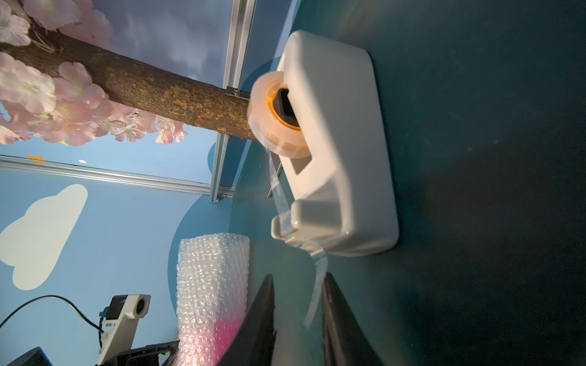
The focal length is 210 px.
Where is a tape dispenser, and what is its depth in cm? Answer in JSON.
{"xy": [342, 142], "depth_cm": 9.1}
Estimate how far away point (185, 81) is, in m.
0.250
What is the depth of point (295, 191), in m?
0.115
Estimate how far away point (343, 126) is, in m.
0.095
